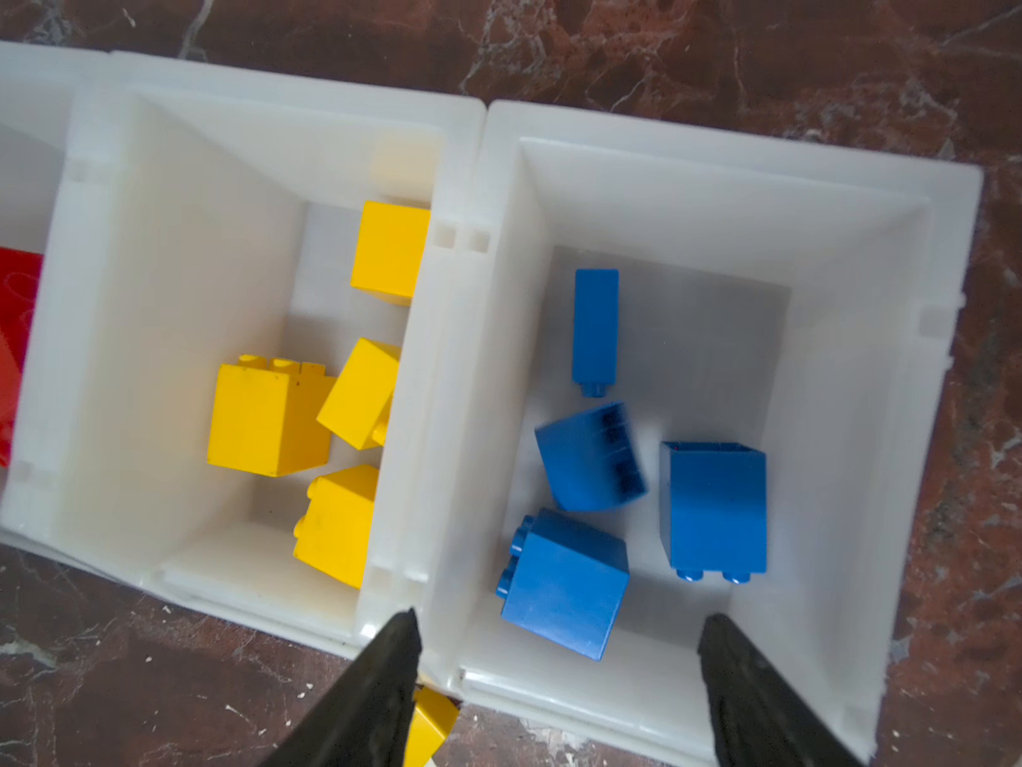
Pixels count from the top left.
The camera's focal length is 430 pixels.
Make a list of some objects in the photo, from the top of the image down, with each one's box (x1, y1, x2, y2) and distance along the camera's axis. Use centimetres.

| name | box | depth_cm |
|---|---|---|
| white plastic bin | [1, 53, 485, 655] | 15.9 |
| white plastic bin | [360, 103, 981, 764] | 16.5 |
| yellow toy block | [350, 202, 431, 306] | 16.6 |
| blue toy block | [572, 269, 619, 398] | 15.4 |
| yellow toy block | [317, 339, 400, 449] | 14.9 |
| yellow toy block | [208, 355, 335, 477] | 17.1 |
| blue toy block | [535, 403, 646, 511] | 16.1 |
| blue toy block | [660, 442, 767, 584] | 14.8 |
| yellow toy block | [293, 465, 379, 589] | 16.7 |
| blue toy block | [496, 509, 629, 662] | 15.3 |

